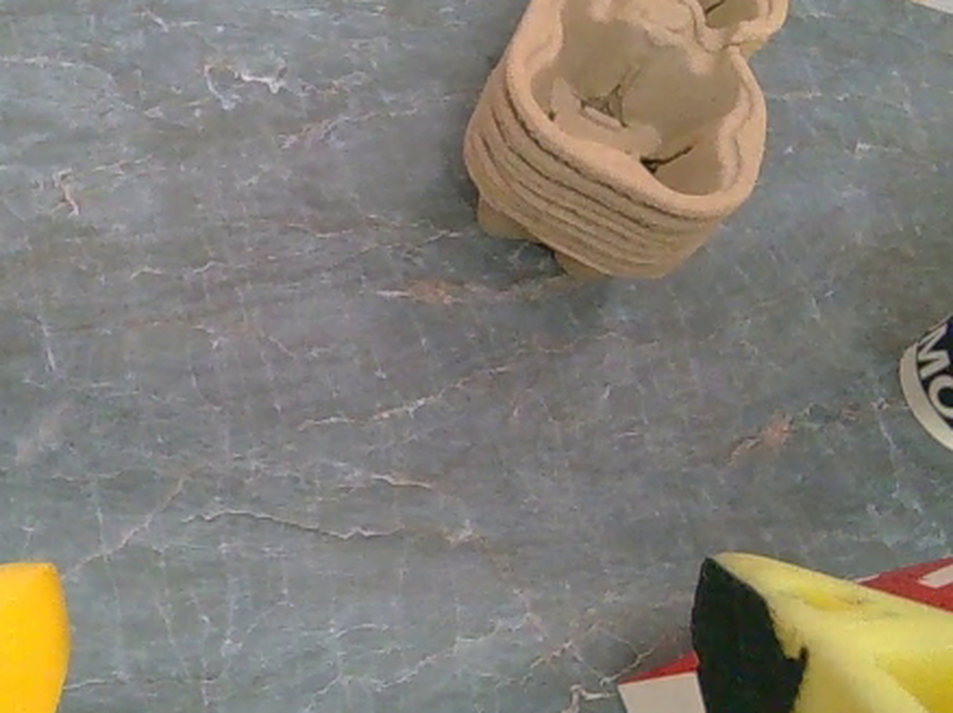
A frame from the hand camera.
Question: Where is the brown cup carrier at pixel <619, 122> left-right relative to the gripper fingers, and how far? Tell me briefly.
Answer: Should be 10.6 cm to the right.

Question: remaining gripper advance to the brown cup carrier at pixel <619, 122>? Tell me briefly.
Answer: Around 30.1 cm to go.

